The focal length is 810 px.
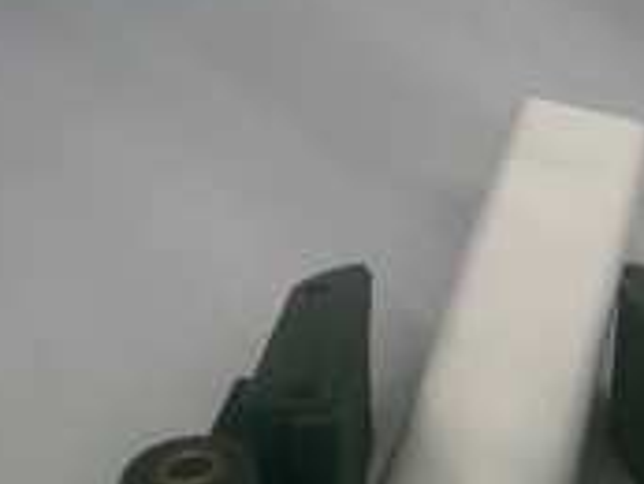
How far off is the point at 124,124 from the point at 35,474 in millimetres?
61

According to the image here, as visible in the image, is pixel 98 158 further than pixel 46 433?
Yes

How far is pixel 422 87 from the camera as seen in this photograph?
141mm

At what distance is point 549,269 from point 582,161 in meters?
0.025

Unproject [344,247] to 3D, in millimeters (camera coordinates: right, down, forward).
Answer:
(4, 1, 126)

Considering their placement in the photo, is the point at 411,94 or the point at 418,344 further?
the point at 411,94

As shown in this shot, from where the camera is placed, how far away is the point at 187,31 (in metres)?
0.154

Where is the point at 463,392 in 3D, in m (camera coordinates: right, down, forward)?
(0.014, 0.015, 0.078)

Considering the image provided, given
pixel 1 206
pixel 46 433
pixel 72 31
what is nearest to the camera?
pixel 46 433

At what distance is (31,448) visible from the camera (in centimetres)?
11.3

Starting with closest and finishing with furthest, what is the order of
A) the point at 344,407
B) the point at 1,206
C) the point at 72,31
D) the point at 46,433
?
1. the point at 344,407
2. the point at 46,433
3. the point at 1,206
4. the point at 72,31

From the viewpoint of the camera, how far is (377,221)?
0.127m

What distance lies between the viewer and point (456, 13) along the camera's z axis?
15.0 cm

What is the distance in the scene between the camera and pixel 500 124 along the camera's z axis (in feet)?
0.444

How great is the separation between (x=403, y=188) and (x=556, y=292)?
0.050 meters

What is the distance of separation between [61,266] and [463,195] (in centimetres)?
6.3

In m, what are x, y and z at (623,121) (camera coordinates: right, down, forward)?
(0.041, -0.016, 0.107)

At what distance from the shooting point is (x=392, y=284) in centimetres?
12.1

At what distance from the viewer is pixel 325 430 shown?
0.207ft

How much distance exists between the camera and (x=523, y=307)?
0.274ft

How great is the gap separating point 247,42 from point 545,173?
7.0 centimetres

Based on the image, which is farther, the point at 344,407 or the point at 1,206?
the point at 1,206
